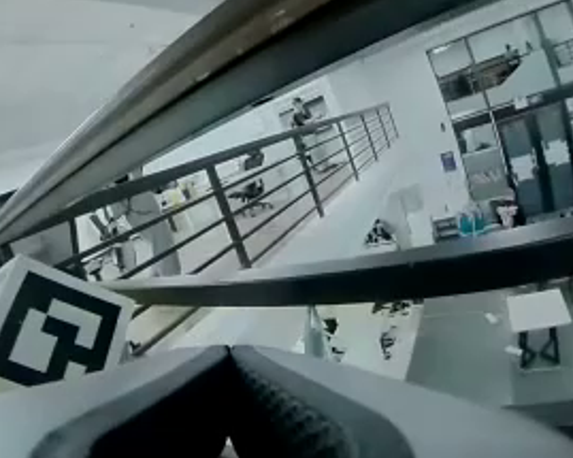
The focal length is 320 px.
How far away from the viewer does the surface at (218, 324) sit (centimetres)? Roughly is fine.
178 centimetres

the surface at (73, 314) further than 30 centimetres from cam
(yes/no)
no

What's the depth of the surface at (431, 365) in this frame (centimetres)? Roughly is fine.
445 centimetres

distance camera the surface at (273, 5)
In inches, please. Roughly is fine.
7 inches

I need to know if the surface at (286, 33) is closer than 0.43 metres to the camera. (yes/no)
yes

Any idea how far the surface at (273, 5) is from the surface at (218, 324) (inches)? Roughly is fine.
70 inches

